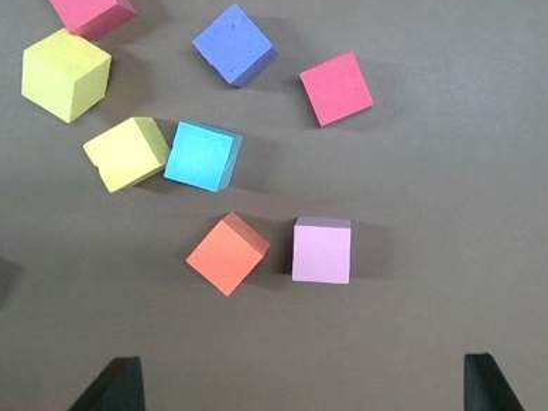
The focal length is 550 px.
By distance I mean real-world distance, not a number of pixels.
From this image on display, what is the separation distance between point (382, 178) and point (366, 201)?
0.031m

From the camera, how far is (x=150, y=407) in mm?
695

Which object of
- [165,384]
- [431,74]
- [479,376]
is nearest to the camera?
[479,376]

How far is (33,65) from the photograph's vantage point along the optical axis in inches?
22.48

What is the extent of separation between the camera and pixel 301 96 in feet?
2.013

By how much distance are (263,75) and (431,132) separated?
7.90 inches

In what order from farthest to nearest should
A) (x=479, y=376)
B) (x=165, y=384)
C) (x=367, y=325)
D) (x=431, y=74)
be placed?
(x=165, y=384), (x=367, y=325), (x=431, y=74), (x=479, y=376)

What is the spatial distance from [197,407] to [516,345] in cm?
38.6

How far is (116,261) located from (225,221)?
164 mm

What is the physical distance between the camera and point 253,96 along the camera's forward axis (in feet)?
2.038

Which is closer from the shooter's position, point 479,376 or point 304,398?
point 479,376

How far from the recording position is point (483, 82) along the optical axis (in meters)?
0.583

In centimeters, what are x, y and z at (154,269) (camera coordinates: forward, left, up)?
(66.8, 13.8, -7.3)

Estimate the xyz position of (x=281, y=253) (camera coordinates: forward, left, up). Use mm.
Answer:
(644, -10, -55)

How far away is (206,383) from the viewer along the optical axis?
2.233ft

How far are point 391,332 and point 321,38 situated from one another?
13.73 inches

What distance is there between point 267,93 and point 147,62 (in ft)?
0.464

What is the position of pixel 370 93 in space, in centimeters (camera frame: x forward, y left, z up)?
(60.2, -10.9, 12.6)

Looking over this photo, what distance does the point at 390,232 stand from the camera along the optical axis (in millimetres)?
623

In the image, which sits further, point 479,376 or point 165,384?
point 165,384

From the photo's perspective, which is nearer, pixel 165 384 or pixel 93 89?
pixel 93 89

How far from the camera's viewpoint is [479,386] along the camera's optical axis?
0.130m

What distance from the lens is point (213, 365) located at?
676 millimetres
